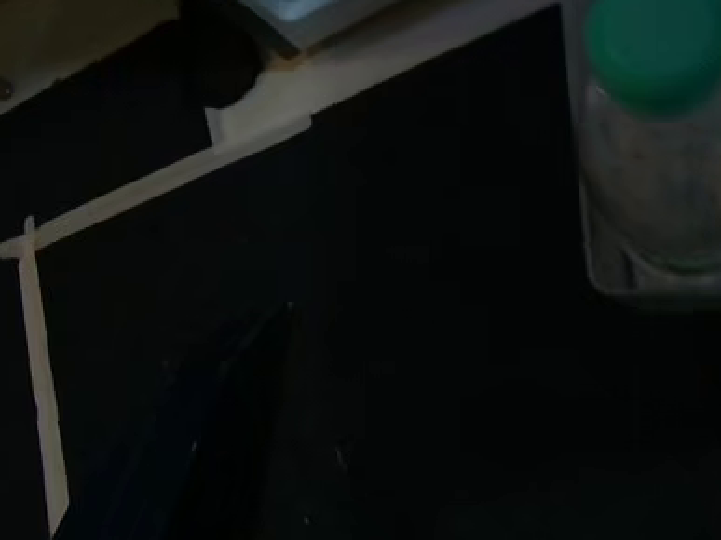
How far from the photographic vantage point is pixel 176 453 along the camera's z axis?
0.081 metres

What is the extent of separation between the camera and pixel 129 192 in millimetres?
875

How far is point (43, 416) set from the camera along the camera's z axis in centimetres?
87.9

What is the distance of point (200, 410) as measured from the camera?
8.6 cm

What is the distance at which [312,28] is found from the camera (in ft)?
2.454

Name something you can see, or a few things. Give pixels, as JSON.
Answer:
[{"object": "green cap", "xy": [664, 40]}]

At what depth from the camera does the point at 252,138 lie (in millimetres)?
807

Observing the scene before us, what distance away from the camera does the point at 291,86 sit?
797mm
